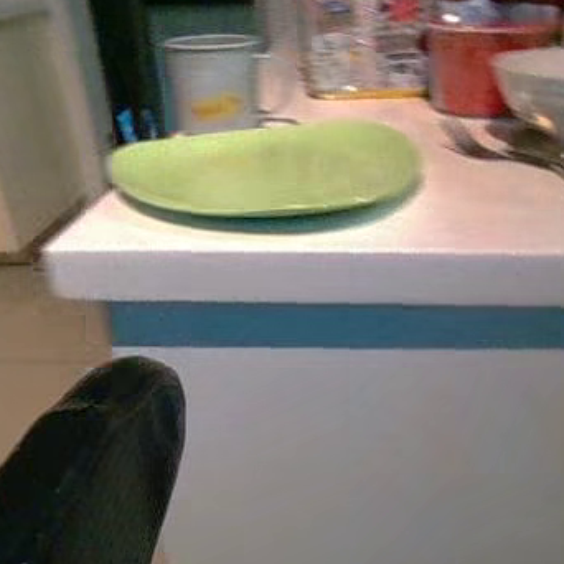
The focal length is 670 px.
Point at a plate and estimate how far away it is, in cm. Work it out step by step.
Location: (325, 167)
Edge pixels: (119, 189), (419, 157)
Apparent span = √((419 − 119)² + (189 − 157)²) = 302 px
Actual span ≈ 21.4 cm
Depth = focal length × actual span / apparent span = 670 × 21.4 / 302 = 47.5 cm
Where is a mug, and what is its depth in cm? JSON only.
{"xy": [211, 68], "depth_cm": 57.7}
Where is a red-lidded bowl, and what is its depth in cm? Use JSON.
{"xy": [465, 89], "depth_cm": 64.0}
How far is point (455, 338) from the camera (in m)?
0.416
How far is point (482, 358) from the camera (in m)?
0.423
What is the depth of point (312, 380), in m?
0.443
